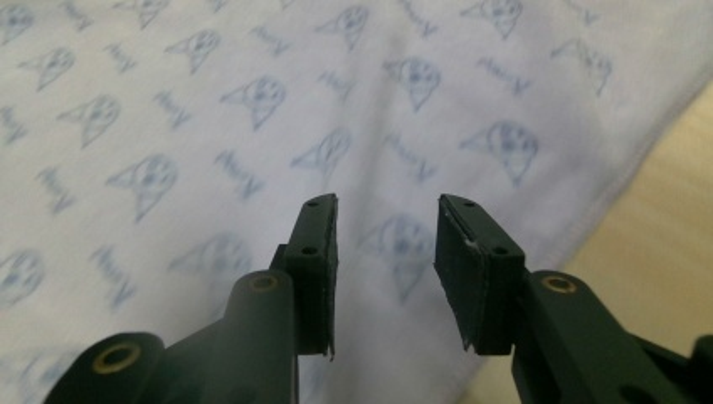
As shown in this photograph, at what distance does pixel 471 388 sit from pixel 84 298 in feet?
0.481

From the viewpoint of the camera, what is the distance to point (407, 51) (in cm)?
19.2

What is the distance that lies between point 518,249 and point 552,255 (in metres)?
0.067

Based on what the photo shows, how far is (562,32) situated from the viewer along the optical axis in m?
0.187

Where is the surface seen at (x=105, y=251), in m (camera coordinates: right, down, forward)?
(-0.111, 0.022, 0.160)

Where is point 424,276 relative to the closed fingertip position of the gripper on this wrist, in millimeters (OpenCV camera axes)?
(14, 19, 10)

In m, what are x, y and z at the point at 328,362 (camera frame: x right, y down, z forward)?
(-0.008, 0.047, 0.107)

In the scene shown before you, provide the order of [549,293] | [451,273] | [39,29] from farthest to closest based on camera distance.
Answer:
1. [39,29]
2. [451,273]
3. [549,293]

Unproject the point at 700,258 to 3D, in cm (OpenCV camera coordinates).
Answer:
(13.0, 2.1, 13.7)

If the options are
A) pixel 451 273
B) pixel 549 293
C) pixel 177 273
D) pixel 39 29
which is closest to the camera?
pixel 549 293

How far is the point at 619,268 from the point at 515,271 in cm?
9.7

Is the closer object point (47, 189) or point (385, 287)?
point (385, 287)

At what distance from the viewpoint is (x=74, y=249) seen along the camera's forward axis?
16.1 cm

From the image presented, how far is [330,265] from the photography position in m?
0.081

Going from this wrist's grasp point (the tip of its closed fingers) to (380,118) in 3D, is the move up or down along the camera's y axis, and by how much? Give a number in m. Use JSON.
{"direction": "up", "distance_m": 0.045}

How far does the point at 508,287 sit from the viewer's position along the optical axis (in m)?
0.073

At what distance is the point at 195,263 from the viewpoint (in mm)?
150

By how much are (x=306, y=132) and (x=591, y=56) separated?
5.80 inches

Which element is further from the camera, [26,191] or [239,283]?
[26,191]

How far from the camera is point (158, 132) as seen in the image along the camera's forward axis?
19.0 cm

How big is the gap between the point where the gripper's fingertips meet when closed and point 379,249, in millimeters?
22

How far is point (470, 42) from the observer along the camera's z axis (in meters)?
0.192

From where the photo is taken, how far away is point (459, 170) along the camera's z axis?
0.156 metres

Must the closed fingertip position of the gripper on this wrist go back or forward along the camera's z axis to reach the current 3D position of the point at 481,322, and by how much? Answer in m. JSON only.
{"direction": "back", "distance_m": 0.037}

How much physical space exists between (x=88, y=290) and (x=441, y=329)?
0.457 ft

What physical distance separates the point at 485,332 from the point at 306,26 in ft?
0.655

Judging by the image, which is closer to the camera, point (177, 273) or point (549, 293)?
point (549, 293)
